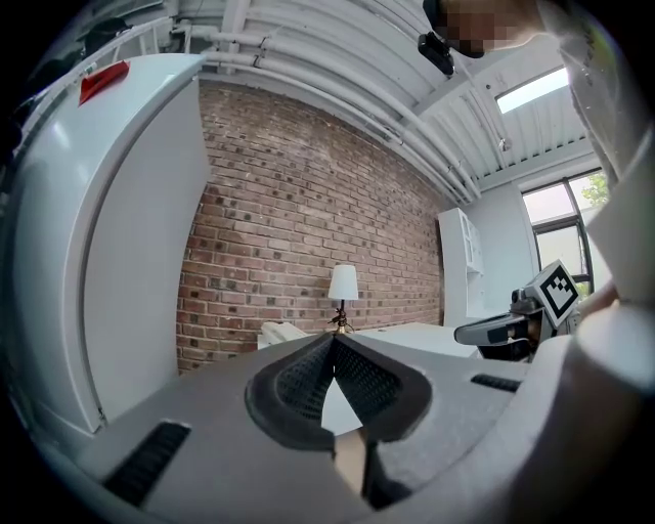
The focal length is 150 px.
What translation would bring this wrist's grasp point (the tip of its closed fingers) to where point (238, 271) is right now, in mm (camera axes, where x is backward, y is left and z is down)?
(-561, 435, 0)

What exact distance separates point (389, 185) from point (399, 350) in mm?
1500

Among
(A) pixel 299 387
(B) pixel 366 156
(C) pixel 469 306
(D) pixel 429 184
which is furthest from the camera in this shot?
(D) pixel 429 184

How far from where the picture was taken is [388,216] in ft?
3.931

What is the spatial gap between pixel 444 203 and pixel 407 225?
1.237 meters

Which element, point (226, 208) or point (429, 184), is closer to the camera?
point (226, 208)

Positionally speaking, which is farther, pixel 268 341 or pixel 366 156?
pixel 366 156

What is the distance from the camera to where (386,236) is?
1150 mm

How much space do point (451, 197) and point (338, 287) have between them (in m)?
2.692

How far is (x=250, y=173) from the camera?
2.429 feet

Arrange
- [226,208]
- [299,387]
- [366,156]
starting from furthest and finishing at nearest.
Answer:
[366,156], [226,208], [299,387]

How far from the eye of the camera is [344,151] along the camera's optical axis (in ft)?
3.554

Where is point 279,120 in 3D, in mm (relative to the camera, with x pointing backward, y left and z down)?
(-858, 354, -1014)

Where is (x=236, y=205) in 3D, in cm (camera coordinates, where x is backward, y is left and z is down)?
(-69.6, 47.0, -28.3)

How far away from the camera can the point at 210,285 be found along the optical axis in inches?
23.68

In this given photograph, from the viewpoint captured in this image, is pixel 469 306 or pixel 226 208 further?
pixel 469 306

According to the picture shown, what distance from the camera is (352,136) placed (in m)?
1.166

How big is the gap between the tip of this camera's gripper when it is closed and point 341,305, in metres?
0.689

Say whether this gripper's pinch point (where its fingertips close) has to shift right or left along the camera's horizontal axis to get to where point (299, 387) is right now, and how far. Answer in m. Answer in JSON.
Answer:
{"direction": "left", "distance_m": 0.022}

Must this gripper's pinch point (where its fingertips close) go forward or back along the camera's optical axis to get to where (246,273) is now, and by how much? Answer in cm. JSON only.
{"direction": "forward", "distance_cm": 57.6}

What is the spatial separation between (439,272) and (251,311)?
179.3 cm

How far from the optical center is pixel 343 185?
102.5cm

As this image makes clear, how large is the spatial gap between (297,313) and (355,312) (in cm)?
37.3

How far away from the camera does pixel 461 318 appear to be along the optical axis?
46.07 inches

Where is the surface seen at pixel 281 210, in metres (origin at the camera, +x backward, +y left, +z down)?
(-0.804, 0.258, -0.276)

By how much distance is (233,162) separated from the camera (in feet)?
2.297

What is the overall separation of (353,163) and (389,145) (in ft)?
2.400
